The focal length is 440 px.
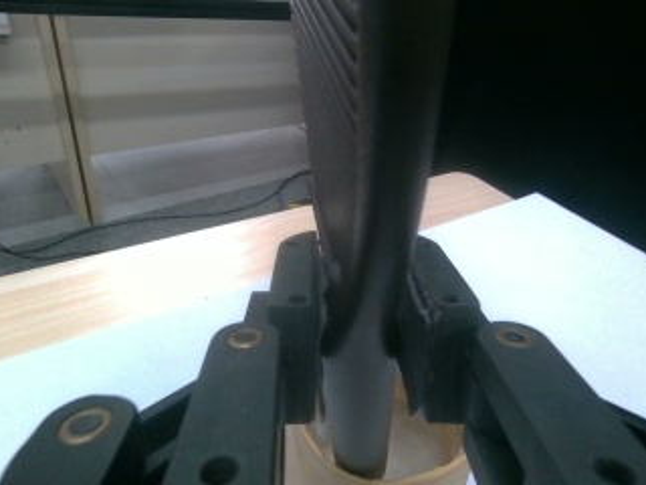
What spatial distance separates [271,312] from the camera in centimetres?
7.9

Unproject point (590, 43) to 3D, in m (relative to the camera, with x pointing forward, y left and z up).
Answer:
(0.980, -0.595, 0.443)

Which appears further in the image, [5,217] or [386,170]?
[5,217]

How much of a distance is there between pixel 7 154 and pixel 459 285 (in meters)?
1.35

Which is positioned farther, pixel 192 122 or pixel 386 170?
pixel 192 122

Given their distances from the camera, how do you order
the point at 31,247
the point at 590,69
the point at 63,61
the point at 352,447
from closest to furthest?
1. the point at 352,447
2. the point at 590,69
3. the point at 63,61
4. the point at 31,247

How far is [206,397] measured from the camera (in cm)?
5.9

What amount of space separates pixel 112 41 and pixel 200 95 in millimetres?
299

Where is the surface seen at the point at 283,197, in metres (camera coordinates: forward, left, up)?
(1.757, 0.159, 0.182)

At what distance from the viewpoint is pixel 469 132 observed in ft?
4.25

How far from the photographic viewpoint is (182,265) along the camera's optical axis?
34.6cm

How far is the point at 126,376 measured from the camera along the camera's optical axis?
0.24m

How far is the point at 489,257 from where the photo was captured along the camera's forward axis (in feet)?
1.27

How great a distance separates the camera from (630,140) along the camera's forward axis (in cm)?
96.0

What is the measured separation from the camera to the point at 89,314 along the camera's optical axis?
29.2cm

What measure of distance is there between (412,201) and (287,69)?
1.57 m

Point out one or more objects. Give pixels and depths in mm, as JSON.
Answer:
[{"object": "spatula", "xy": [368, 152], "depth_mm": 58}]

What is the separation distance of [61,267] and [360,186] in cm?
33.4
